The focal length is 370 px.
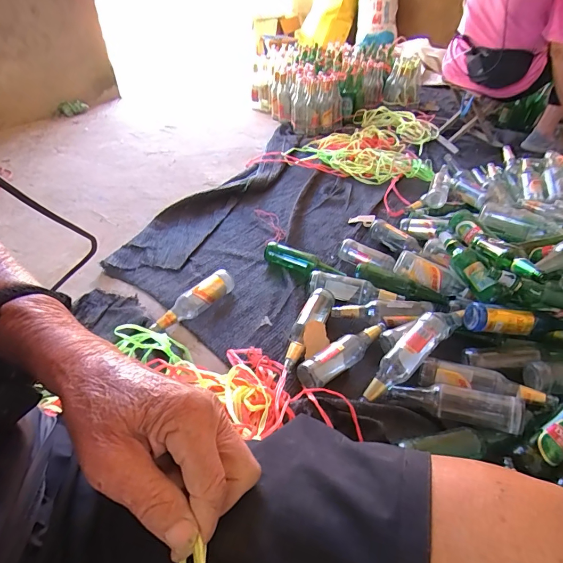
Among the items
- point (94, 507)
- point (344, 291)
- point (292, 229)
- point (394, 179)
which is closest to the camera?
point (94, 507)

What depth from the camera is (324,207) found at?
4.845ft

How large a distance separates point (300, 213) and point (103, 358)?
1.22 m

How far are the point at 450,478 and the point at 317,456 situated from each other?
3.35 inches

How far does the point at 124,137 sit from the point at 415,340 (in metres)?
1.82

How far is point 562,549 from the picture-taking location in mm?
181

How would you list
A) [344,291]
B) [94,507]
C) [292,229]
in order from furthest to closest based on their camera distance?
[292,229]
[344,291]
[94,507]

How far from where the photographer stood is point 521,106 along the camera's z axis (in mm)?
2002

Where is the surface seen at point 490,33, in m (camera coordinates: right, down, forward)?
(0.783, -0.929, 1.420)

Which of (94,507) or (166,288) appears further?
(166,288)

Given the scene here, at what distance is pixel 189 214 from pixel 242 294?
48.2 cm

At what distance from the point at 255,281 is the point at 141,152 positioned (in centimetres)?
116.0

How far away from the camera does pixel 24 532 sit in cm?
25.0

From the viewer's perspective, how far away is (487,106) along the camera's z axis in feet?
6.50

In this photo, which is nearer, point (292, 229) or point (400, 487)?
point (400, 487)

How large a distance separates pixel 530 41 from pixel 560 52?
0.12 metres

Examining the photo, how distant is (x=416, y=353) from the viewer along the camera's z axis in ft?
2.75

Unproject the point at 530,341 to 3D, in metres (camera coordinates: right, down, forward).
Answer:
(0.599, 0.145, 0.885)

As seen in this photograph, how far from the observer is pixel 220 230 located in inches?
52.95

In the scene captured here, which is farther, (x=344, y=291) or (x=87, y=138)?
(x=87, y=138)

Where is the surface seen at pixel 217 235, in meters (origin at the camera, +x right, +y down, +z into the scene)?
(-0.226, -0.160, 1.328)

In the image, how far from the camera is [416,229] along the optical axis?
1242mm

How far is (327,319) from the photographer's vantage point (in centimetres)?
100.3
